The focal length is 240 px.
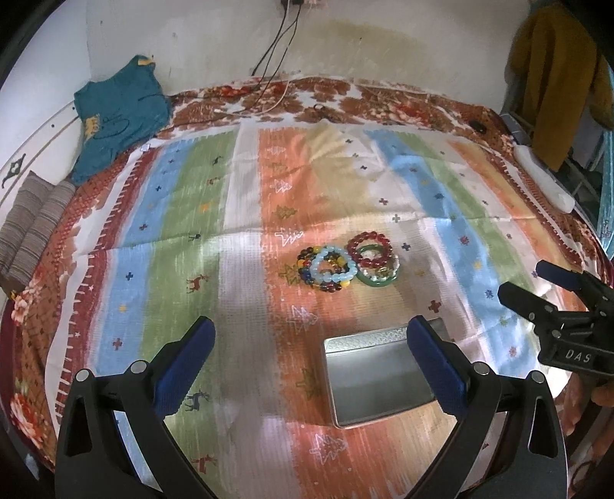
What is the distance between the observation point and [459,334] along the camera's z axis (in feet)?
0.889

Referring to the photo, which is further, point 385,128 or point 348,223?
point 385,128

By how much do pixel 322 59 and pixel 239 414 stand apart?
1.108 m

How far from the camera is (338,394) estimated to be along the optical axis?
0.234 m

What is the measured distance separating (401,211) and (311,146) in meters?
0.279

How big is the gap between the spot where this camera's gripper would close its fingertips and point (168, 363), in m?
0.081

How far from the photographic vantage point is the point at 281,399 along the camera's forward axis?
0.223m

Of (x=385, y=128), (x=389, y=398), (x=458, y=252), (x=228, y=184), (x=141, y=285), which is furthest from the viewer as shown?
(x=385, y=128)

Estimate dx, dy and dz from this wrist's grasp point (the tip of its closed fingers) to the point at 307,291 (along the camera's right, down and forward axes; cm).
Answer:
(-0.5, 1.7, 18.9)

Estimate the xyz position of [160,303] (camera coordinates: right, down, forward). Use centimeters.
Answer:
(-21.4, 7.1, 28.0)

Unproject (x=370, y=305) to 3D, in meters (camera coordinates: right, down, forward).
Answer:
(0.082, 0.072, 0.313)

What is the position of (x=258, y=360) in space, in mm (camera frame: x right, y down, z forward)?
(-61, 124, 249)

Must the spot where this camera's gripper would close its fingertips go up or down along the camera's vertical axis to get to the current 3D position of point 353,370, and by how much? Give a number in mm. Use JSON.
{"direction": "down", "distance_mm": 104}

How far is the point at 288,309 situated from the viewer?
11.64 inches

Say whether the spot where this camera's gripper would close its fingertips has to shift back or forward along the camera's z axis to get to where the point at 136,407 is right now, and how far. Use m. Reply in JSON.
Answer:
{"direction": "back", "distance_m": 0.085}

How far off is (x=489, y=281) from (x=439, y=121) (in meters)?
0.747

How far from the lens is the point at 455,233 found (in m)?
0.402

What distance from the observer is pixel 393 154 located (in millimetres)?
555

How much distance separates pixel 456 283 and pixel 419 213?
6.03 inches

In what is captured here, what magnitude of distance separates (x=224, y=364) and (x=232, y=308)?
0.075 meters

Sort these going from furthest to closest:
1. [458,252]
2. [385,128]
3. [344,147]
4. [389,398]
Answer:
[385,128] > [344,147] > [458,252] > [389,398]

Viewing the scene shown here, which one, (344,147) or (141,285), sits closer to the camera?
(141,285)

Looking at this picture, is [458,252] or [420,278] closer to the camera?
[420,278]

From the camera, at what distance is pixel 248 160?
0.488 m

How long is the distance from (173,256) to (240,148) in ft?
1.070

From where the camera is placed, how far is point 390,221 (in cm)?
39.8

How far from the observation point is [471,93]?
80.3cm
